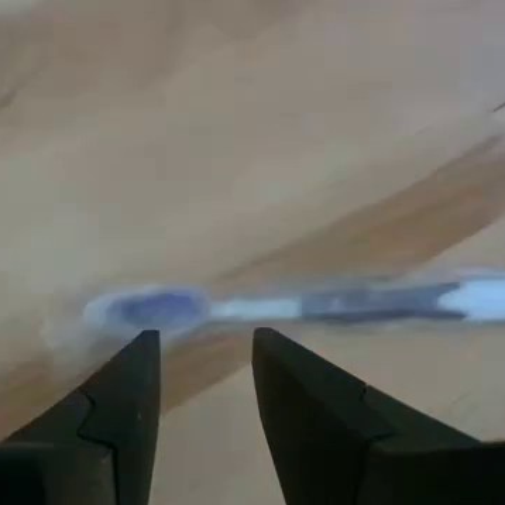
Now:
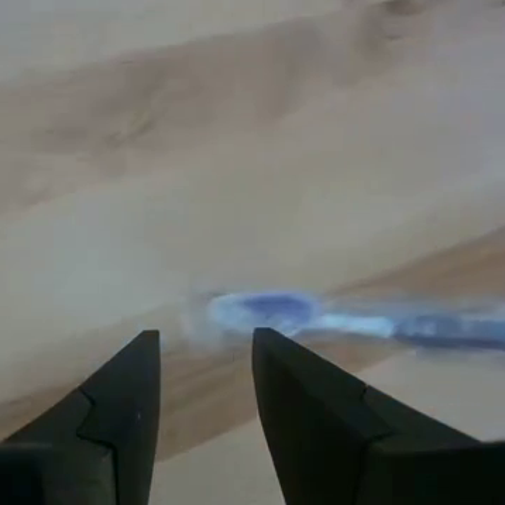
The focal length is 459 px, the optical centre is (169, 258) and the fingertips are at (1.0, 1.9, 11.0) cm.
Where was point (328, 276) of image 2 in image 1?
[214, 262]
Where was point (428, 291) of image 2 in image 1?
[333, 264]
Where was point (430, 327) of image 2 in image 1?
[337, 304]
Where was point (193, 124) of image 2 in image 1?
[61, 96]
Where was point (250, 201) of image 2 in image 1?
[126, 184]
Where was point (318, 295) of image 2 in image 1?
[204, 284]
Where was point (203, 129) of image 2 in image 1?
[72, 100]
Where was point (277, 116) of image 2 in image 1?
[154, 82]
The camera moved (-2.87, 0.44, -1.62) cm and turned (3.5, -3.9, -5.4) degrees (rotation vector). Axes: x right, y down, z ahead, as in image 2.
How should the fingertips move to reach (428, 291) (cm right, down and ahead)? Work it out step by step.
In image 1: (333, 264)
Lens distortion: small
Corrected for the turn = (333, 264) rotated by (-3.5, 3.9, 5.4) degrees = (367, 310)
Disparity in x = 367 − 428 = -61 px
Pixels from centre = 367 − 169 = 198 px
Depth = (focal length × move right − pixels from centre × move ahead) / disparity = (459 × (-2.87) − 198 × (-1.62)) / (-61) = (-1317.33 − (-320.76)) / (-61) = -996.57 / (-61) = 16.3 cm
Right of the camera = (x − centre x) × depth / focal length = (428 − 169) × 16.3 / 459 = 9.2 cm
Down from the camera = (y − centre y) × depth / focal length = (291 − 258) × 16.3 / 459 = 1.2 cm
Offset = (right, down, depth) − fingertips = (9.2, 1.2, 16.3) − (1.0, 1.9, 11.0) = (8.2, -0.7, 5.3) cm
Would the fingertips close on that exact spot? no
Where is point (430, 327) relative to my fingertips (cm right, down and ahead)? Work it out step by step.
In image 1: (337, 304)
Lens distortion: small
Corrected for the turn = (337, 304) rotated by (-3.5, 3.9, 5.4) degrees = (368, 352)
Disparity in x = 368 − 430 = -62 px
Pixels from centre = 368 − 169 = 199 px
Depth = (focal length × move right − pixels from centre × move ahead) / disparity = (459 × (-2.87) − 199 × (-1.62)) / (-62) = (-1317.33 − (-322.38)) / (-62) = -994.95 / (-62) = 16.0 cm
Right of the camera ≈ 9.2 cm
Down from the camera ≈ 2.5 cm
Offset = (right, down, depth) − fingertips = (9.2, 2.5, 16.0) − (1.0, 1.9, 11.0) = (8.2, 0.6, 5.0) cm
Would the fingertips close on that exact spot? no
